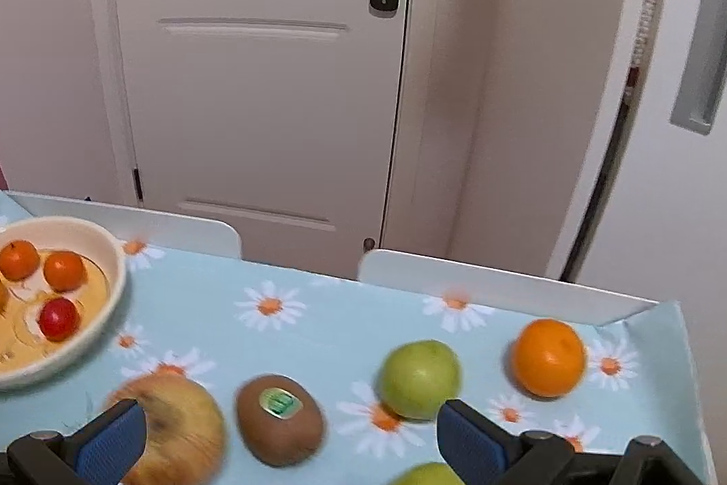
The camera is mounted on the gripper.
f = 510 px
> Which direction, right or left, would a camera pan that heads toward the small red fruit at pixel [59, 317]?
left
> Suppose the small red fruit at pixel [59, 317] is moved to where the brown kiwi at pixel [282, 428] now sits. Which way does it go in the image, right or left?
right
> If image x increased to the left instead, would the x of the green fruit at pixel [422, 372] minus the x of the brown kiwi be positive or negative?
negative
